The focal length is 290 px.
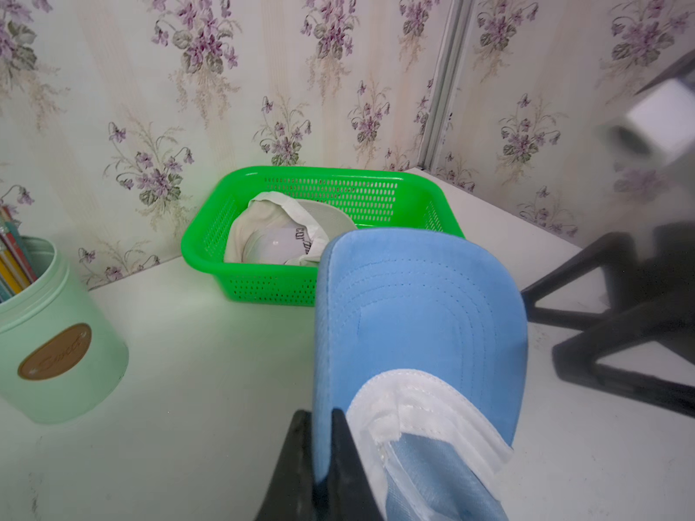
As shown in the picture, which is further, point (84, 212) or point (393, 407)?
point (84, 212)

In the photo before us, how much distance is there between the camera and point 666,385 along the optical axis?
0.138 meters

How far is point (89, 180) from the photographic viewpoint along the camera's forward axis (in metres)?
0.380

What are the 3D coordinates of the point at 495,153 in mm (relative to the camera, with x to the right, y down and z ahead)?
(349, -241, 729)

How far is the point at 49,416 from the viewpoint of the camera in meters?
0.275

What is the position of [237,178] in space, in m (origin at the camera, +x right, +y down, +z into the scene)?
(-0.193, -0.135, 0.496)

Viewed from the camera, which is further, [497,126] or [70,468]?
[497,126]

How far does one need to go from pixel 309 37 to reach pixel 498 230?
0.480 meters

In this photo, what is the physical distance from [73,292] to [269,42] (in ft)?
1.403

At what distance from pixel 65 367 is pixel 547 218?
2.820ft

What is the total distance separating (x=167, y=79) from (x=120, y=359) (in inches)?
13.98

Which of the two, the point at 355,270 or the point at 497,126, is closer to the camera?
the point at 355,270

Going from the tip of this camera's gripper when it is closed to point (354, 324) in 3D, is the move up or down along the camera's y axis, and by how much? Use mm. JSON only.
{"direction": "up", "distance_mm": 20}

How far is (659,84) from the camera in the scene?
14.0 centimetres

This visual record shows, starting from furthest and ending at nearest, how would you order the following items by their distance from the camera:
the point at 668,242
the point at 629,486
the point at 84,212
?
the point at 84,212
the point at 629,486
the point at 668,242

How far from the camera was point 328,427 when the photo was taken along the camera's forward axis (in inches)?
3.08

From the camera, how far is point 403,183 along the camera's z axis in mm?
532

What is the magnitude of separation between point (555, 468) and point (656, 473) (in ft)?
0.320

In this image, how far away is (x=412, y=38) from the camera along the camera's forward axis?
0.631 metres

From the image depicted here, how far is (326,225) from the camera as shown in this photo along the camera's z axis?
51.9cm

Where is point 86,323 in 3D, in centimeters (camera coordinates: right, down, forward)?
(-26.1, 5.9, 27.1)

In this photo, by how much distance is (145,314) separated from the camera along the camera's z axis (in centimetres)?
38.9

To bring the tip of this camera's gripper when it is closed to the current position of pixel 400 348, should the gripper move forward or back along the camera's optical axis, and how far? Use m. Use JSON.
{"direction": "forward", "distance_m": 0.068}

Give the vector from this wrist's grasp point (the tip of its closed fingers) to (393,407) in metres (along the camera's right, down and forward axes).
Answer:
(0.031, 0.022, 0.059)

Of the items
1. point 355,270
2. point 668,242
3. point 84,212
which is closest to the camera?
point 355,270

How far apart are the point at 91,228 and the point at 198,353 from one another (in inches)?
10.02

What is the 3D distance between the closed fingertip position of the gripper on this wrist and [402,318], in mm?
78
